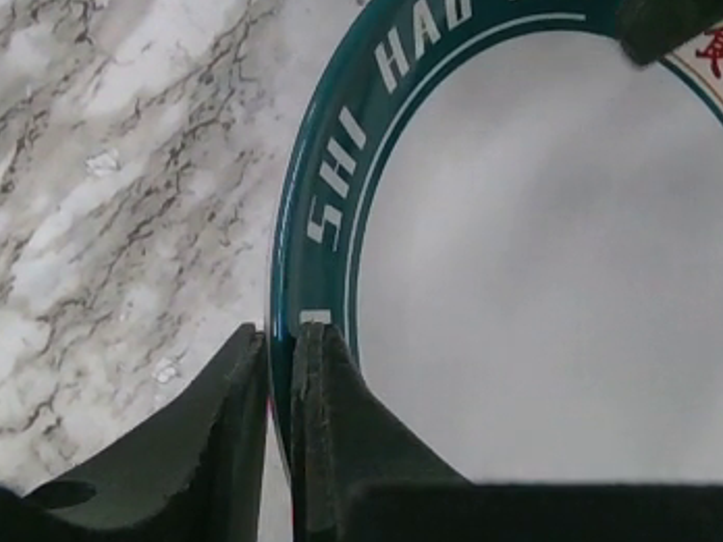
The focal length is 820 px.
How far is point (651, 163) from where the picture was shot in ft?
0.743

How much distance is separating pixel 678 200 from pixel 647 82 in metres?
0.034

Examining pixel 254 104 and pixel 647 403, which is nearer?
pixel 647 403

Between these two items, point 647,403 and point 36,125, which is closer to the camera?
point 647,403

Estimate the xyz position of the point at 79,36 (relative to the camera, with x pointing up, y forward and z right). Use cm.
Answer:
(7.7, 26.0, -9.2)

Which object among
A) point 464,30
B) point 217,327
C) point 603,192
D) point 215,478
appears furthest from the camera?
point 217,327

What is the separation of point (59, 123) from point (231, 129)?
56 millimetres

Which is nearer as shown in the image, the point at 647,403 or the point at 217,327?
the point at 647,403

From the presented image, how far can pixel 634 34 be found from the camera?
0.137m

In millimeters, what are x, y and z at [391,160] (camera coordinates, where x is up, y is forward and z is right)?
(24, 175, 6)

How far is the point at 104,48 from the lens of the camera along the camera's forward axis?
0.259 metres

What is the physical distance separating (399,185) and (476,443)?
61 mm

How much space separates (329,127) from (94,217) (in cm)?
12.7

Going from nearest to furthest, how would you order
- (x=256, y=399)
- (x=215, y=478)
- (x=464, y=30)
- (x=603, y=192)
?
1. (x=215, y=478)
2. (x=256, y=399)
3. (x=464, y=30)
4. (x=603, y=192)

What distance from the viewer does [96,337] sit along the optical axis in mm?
250

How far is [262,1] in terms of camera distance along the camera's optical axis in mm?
262

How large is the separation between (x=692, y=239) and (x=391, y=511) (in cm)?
22.1

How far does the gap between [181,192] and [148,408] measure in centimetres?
6.8

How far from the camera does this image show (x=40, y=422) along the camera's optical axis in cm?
24.7

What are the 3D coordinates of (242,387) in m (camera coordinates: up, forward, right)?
(-0.016, 0.109, -0.016)

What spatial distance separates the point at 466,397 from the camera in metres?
0.188

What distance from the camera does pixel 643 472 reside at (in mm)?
215

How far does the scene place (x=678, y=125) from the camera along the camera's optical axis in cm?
23.0
